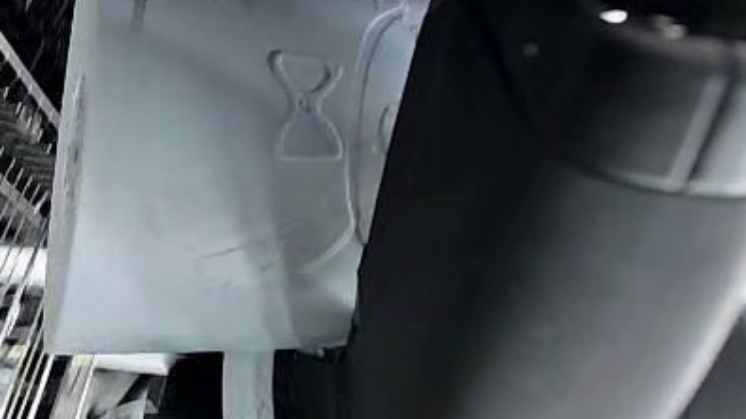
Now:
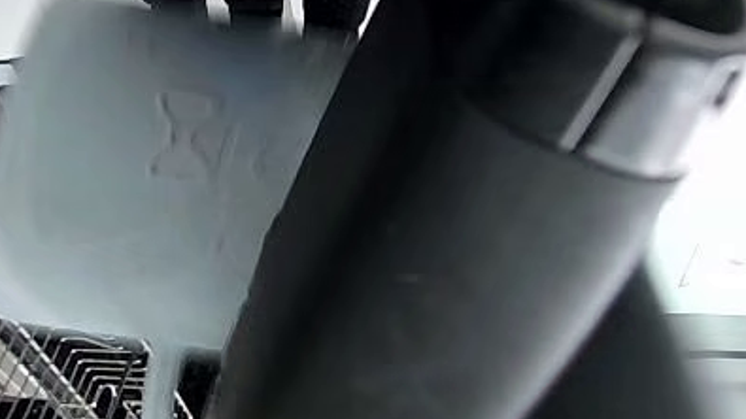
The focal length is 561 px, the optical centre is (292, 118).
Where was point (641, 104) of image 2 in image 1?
moved
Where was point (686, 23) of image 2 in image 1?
on the gripper
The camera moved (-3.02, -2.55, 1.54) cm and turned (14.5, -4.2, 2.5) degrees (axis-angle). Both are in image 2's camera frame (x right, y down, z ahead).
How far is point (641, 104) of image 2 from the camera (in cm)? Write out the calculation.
Same point in image 1: it moved, so can't triangulate
Estimated depth ≈ 4.4 cm
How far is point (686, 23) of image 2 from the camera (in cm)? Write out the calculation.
Same point in image 1: it moves with the camera, so can't triangulate
Estimated depth ≈ 4.4 cm
